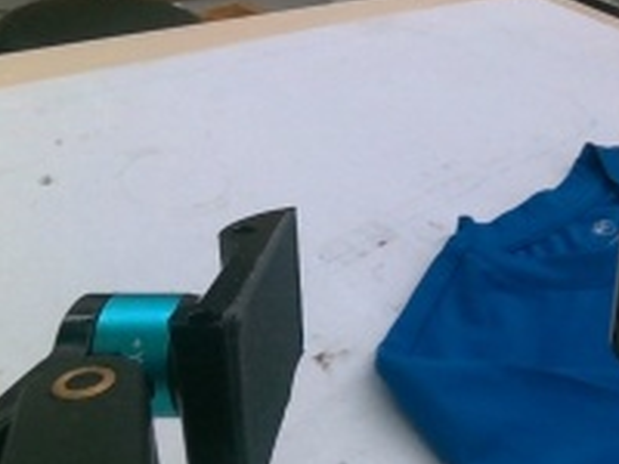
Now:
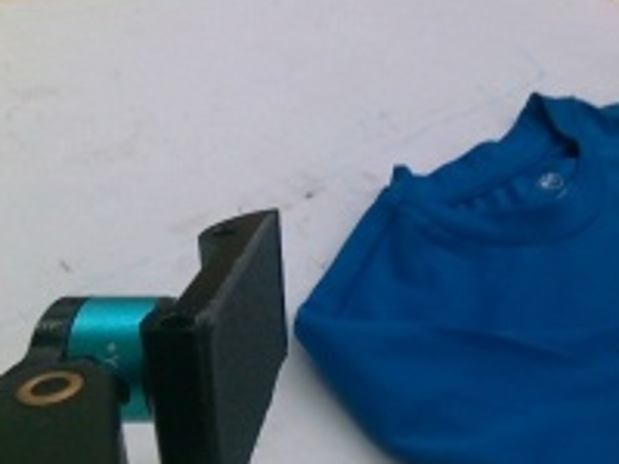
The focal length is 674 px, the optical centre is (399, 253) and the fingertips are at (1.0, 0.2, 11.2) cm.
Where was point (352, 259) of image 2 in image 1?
[423, 303]
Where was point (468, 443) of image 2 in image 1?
out of view
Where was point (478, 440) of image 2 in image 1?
out of view
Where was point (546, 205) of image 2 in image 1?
[600, 251]
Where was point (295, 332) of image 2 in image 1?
[376, 368]
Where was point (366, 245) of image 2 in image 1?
[435, 290]
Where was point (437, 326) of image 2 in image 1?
[504, 364]
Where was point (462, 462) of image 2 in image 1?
out of view
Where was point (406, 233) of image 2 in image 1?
[472, 278]
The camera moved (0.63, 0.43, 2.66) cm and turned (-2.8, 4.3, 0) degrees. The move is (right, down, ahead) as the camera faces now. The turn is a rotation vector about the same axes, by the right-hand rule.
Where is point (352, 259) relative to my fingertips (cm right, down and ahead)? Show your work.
Match in image 1: (423, 303)
Lens distortion: small
With the camera's turn undone = (423, 303) rotated by (2.8, -4.3, 0) degrees = (372, 270)
Parallax in x = 372 − 352 = 20 px
Pixels from centre = 372 − 399 = -27 px
Depth = (focal length × move right − pixels from centre × move ahead) / parallax = (674 × 0.63 − (-27) × 2.66) / 20 = (424.62 − (-71.82)) / 20 = 496.44 / 20 = 24.8 cm
Right of the camera = (x − centre x) × depth / focal length = (352 − 399) × 24.8 / 674 = -1.7 cm
Down from the camera = (y − centre y) × depth / focal length = (259 − 253) × 24.8 / 674 = 0.2 cm
From the fingertips = (right, down, depth) − fingertips = (-1.7, 0.2, 24.8) − (1.0, 0.2, 11.2) = (-2.7, 0.0, 13.6) cm
If I closed now, would that point be between the fingertips? no
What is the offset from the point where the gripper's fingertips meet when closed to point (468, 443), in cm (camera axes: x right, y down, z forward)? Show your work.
Match in image 1: out of view, so can't triangulate
Depth by eye ≈ 18.6 cm
Right of the camera = (x − centre x) × depth / focal length = (468 − 399) × 18.6 / 674 = 1.9 cm
Down from the camera = (y − centre y) × depth / focal length = (443 − 253) × 18.6 / 674 = 5.2 cm
From the fingertips = (right, down, depth) − fingertips = (1.9, 5.2, 18.6) − (1.0, 0.2, 11.2) = (0.9, 5.0, 7.4) cm
If I closed now, would that point be between the fingertips? no
